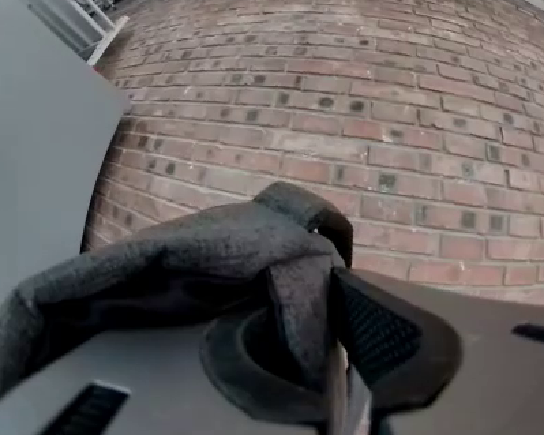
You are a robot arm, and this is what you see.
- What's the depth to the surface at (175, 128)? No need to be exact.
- 567 mm.
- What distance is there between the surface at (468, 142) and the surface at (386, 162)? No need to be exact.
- 224 mm.
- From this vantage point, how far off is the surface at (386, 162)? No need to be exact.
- 384 mm.
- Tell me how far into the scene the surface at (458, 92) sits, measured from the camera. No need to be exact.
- 322 mm.
